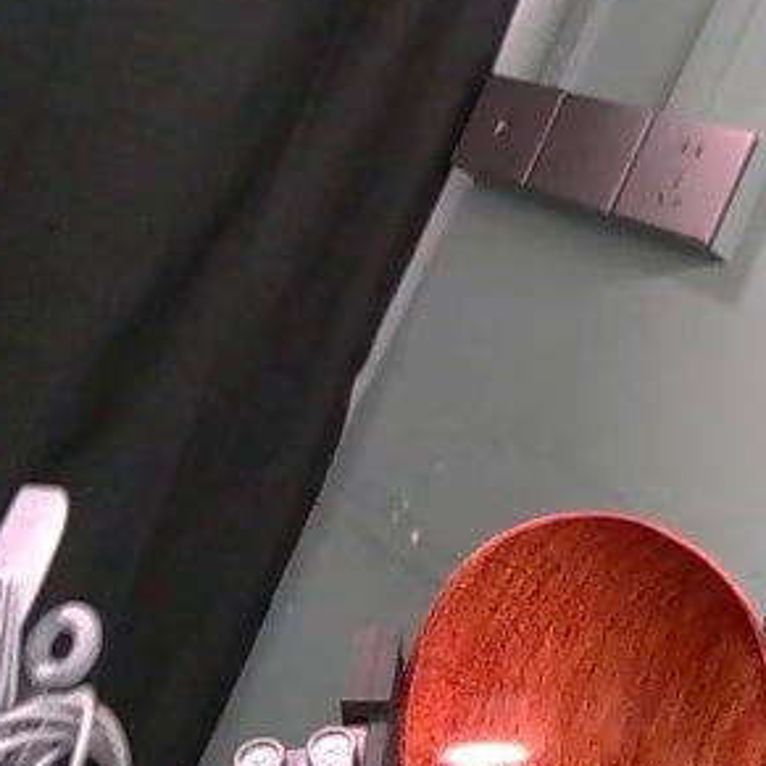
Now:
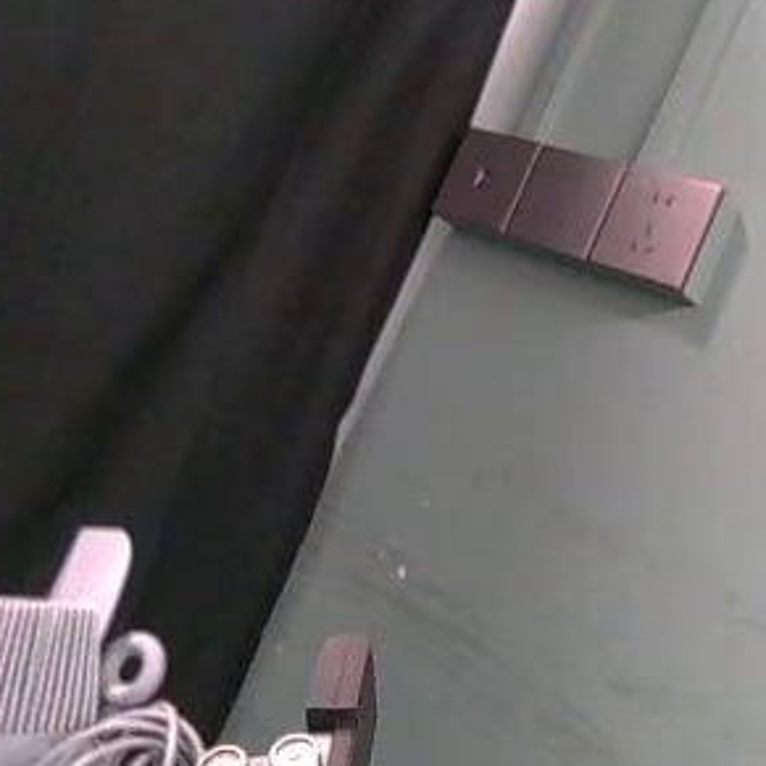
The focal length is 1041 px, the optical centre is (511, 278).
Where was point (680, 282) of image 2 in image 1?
[709, 237]
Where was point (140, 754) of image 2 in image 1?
[50, 748]
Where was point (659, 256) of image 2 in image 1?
[687, 209]
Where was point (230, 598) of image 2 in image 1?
[238, 559]
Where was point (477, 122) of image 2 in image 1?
[499, 68]
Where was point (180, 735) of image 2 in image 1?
[95, 728]
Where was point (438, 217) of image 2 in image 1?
[457, 167]
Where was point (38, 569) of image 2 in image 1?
hidden
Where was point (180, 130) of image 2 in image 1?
[186, 73]
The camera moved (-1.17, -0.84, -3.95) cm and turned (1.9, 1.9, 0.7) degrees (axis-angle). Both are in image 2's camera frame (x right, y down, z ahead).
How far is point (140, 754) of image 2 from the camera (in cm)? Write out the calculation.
Same point in image 1: (50, 748)
Lens distortion: small
With the camera's turn undone = (50, 748) rotated by (-1.9, -1.9, -0.7) degrees = (6, 804)
Parallax in x = 6 - 140 = -134 px
Pixels from centre = 6 - 511 = -505 px
Depth = (focal length * move right - pixels from centre * move ahead) / parallax = (1041 * (-1.17) - (-505) * (-3.95)) / (-134) = (-1217.97 - 1994.75) / (-134) = -3212.72 / (-134) = 24.0 cm
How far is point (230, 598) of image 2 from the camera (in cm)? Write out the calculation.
Same point in image 1: (238, 559)
Lens distortion: small
With the camera's turn undone = (238, 559) rotated by (-1.9, -1.9, -0.7) degrees = (202, 603)
Parallax in x = 202 - 230 = -28 px
Pixels from centre = 202 - 511 = -309 px
Depth = (focal length * move right - pixels from centre * move ahead) / parallax = (1041 * (-1.17) - (-309) * (-3.95)) / (-28) = (-1217.97 - 1220.55) / (-28) = -2438.52 / (-28) = 87.1 cm
